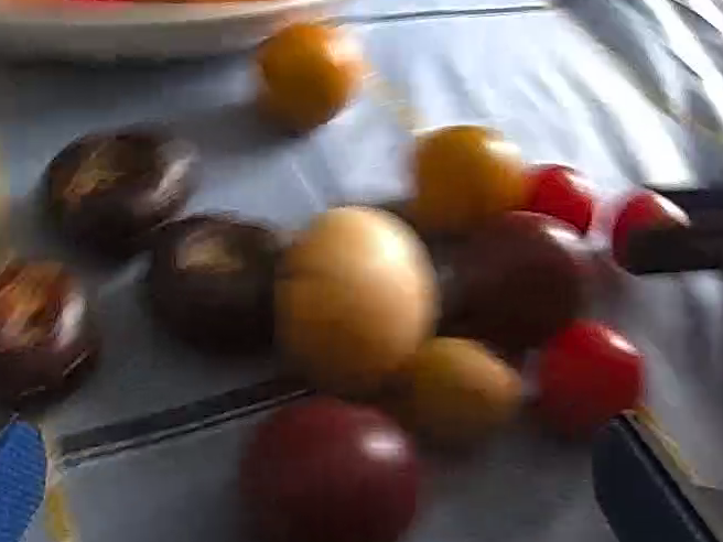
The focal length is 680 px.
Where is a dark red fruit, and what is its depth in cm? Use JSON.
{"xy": [328, 484], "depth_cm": 12.5}
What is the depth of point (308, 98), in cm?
23.2
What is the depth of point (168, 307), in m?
0.169
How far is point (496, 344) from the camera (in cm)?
18.1
